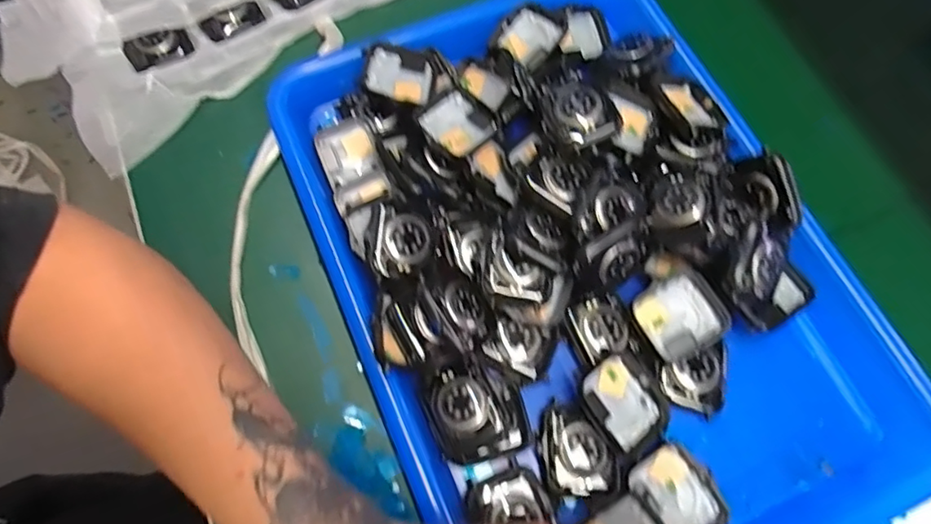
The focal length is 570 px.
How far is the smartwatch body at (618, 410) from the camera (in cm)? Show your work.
Endpoints: (601, 361), (659, 433)
Actual span ~ 4.6 cm
Apparent span = sqrt((659 - 601)**2 + (433 - 361)**2) = 92 px
Distance from the camera = focal length * actual span / apparent span = 570 * 4.6 / 92 = 28.5 cm
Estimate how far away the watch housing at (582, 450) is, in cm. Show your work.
Endpoints: (576, 406), (576, 498)
Actual span ~ 4.5 cm
Apparent span = 498 - 406 = 92 px
Distance from the camera = focal length * actual span / apparent span = 570 * 4.5 / 92 = 27.9 cm
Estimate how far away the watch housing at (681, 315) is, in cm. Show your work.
Endpoints: (643, 333), (717, 296)
Actual span ~ 4.3 cm
Apparent span = sqrt((717 - 643)**2 + (333 - 296)**2) = 83 px
Distance from the camera = focal length * actual span / apparent span = 570 * 4.3 / 83 = 29.5 cm
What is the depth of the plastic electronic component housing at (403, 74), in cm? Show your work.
Endpoints: (364, 66), (434, 83)
Actual span ~ 4.2 cm
Apparent span = sqrt((434 - 364)**2 + (83 - 66)**2) = 72 px
Distance from the camera = focal length * actual span / apparent span = 570 * 4.2 / 72 = 33.2 cm
